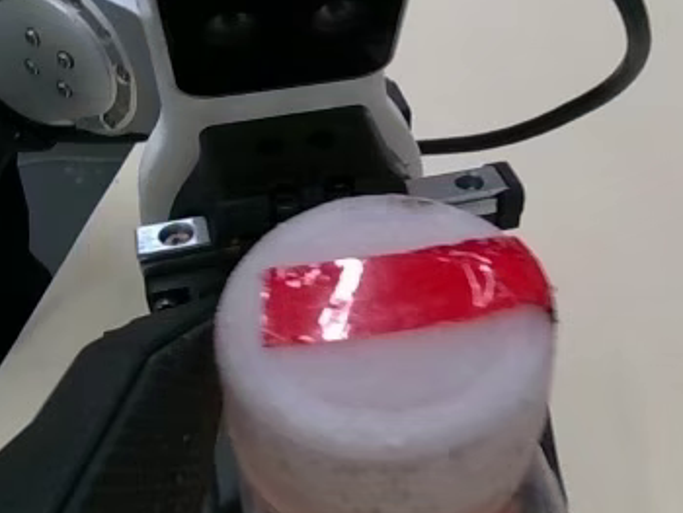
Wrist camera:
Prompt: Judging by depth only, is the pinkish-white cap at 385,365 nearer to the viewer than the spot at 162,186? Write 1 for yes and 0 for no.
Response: 1

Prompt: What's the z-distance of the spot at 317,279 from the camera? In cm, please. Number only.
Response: 9

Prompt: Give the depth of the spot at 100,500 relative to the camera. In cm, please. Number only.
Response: 7

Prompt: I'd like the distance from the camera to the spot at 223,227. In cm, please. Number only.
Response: 15

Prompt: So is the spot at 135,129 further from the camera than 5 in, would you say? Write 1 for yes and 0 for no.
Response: 1

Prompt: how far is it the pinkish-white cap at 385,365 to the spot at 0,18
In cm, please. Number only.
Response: 21

